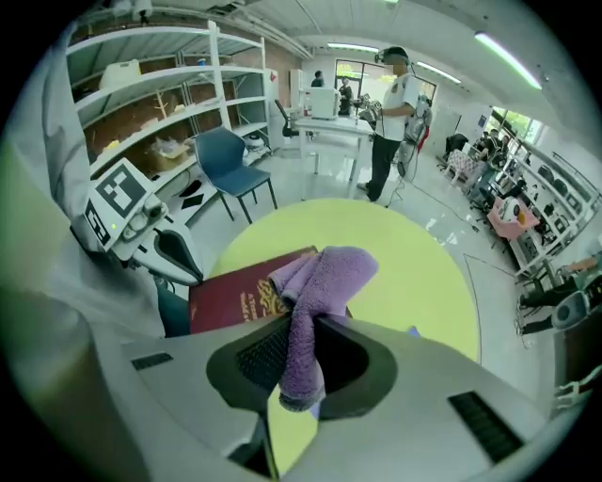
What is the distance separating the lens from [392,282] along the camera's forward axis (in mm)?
248

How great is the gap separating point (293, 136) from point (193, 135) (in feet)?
5.232

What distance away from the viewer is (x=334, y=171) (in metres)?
2.068

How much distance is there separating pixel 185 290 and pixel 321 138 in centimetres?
191.9

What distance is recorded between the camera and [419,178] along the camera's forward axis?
7.291 feet

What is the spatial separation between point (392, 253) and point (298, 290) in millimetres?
272

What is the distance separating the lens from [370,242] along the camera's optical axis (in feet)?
1.002

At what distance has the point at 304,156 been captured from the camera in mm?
1215

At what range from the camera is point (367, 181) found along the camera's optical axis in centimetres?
187.4

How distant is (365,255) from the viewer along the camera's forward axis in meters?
0.112

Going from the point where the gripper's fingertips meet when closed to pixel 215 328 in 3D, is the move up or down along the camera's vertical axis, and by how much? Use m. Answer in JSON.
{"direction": "down", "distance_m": 0.066}

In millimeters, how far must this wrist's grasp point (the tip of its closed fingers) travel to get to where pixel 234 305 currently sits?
125

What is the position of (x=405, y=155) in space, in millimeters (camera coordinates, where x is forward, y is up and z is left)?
(1098, 862, -1009)

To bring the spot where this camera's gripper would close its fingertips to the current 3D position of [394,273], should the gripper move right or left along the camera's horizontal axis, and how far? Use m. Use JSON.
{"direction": "right", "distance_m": 0.193}

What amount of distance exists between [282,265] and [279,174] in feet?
6.682

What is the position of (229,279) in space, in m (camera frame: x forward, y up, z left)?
(0.206, -0.058, 0.120)

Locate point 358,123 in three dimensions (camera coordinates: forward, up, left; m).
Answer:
(1.064, 1.129, -0.518)

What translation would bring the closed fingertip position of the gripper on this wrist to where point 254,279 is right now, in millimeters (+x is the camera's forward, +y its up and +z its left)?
(101, -3, 70)

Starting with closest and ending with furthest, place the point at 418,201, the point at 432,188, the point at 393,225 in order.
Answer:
the point at 393,225 → the point at 418,201 → the point at 432,188

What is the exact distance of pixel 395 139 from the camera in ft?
3.263

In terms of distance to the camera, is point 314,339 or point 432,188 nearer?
point 314,339

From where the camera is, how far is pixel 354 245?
0.984ft

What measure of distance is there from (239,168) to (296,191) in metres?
0.748

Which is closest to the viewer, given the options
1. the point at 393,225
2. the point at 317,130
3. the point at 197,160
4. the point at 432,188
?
the point at 393,225

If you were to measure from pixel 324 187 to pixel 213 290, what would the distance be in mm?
1822

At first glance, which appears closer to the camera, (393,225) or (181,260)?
(181,260)

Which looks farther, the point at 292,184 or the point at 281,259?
the point at 292,184
